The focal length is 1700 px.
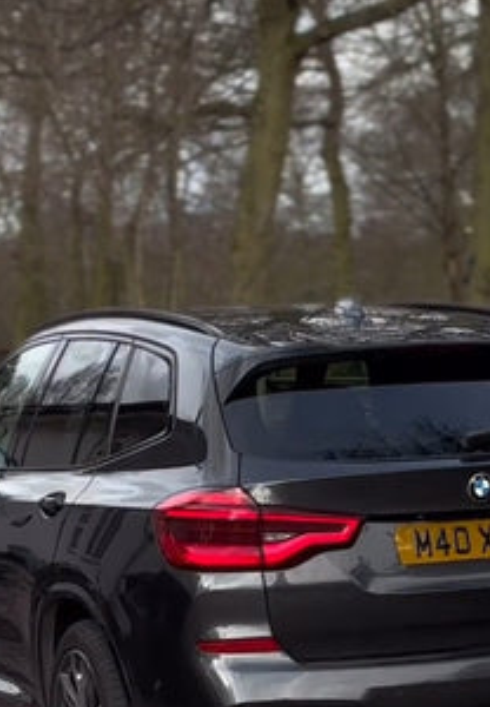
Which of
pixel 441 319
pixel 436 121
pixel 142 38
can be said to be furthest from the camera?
pixel 436 121

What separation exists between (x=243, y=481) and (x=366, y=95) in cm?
2139

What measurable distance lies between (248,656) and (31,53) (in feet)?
43.9

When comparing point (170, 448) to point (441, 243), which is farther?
point (441, 243)

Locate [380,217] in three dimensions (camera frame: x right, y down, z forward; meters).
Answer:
(3.00, -3.00, 37.64)

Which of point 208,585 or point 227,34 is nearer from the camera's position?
point 208,585

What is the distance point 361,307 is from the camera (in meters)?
5.75

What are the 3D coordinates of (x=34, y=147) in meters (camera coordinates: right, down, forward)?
(-3.15, -3.08, 25.64)

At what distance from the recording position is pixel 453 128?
104 ft

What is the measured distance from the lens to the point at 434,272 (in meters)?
39.0

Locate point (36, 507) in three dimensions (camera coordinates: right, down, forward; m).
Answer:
(-0.72, 0.54, 5.90)

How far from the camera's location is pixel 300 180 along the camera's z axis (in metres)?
32.5

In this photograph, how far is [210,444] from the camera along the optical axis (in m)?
4.97

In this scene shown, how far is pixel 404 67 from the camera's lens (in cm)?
2211

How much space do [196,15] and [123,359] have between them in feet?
40.1

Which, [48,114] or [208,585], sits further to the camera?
[48,114]

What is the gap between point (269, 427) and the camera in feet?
16.2

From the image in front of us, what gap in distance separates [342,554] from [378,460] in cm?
30

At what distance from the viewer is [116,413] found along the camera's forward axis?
5661 millimetres

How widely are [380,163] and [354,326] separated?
2831cm

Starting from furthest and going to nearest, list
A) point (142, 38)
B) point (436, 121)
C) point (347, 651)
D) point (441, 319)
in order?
point (436, 121) → point (142, 38) → point (441, 319) → point (347, 651)

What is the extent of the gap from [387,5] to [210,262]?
14.7 meters

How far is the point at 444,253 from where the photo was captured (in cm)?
3430
